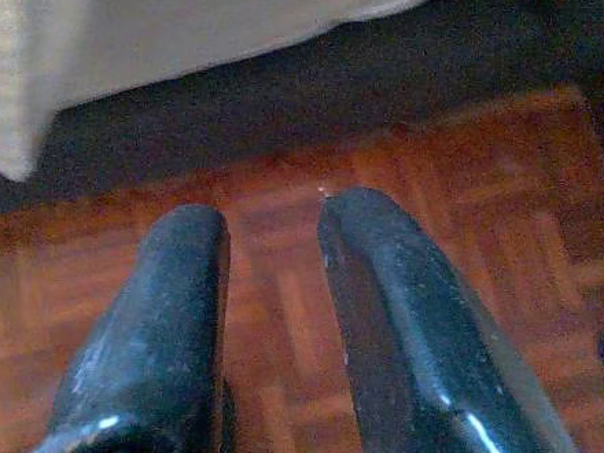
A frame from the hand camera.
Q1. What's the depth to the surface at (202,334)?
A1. 2.5 inches or so.

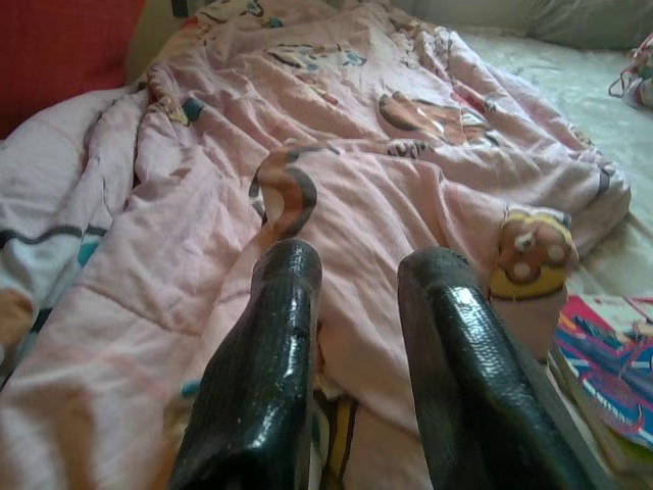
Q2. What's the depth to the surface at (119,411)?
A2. 8.7 inches or so.

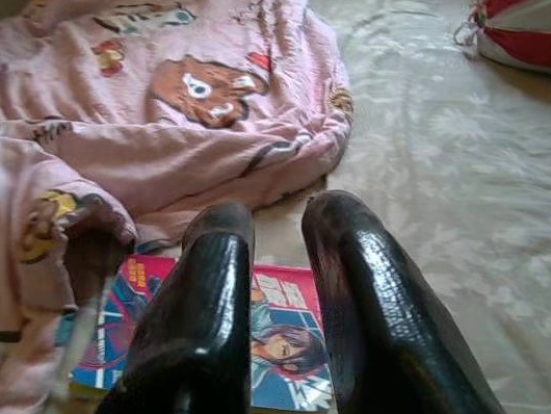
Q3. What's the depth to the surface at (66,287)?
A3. 14.1 inches or so.

